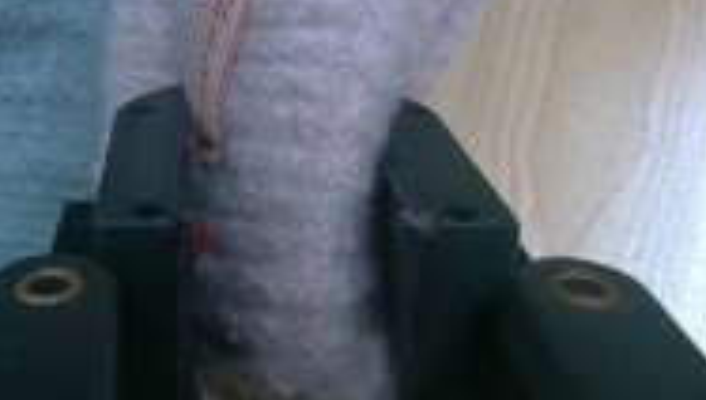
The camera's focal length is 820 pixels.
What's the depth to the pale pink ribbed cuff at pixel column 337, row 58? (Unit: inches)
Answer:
~3.5 inches
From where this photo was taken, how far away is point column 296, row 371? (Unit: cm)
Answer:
~8.9 centimetres
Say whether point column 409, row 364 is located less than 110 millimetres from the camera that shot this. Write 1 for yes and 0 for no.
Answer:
1
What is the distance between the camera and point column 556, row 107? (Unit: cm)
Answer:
~19.4 centimetres
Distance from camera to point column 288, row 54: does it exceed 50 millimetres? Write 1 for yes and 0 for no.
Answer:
1
